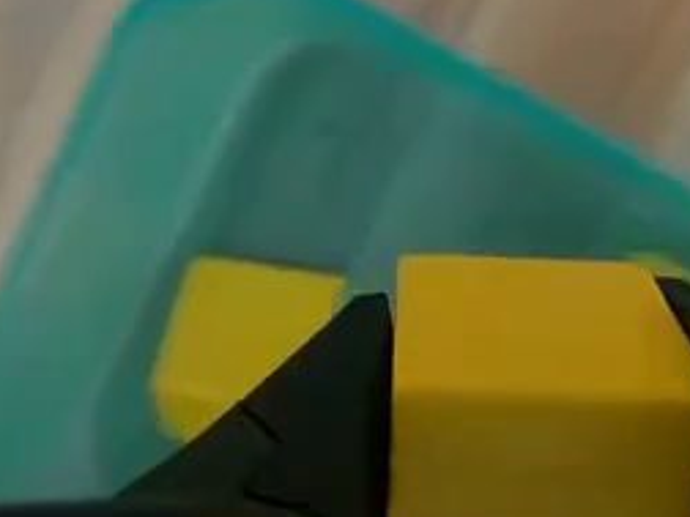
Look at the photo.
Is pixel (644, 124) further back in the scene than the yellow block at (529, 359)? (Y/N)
Y.

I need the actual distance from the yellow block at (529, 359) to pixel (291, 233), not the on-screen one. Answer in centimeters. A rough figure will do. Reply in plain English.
Between the yellow block at (529, 359) and pixel (291, 233), the distance is 11 cm.

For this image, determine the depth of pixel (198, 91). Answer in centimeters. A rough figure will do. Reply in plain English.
In camera coordinates, pixel (198, 91) has a depth of 18 cm.

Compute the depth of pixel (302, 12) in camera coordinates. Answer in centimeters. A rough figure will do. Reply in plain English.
Seen from the camera, pixel (302, 12) lies at a depth of 17 cm.

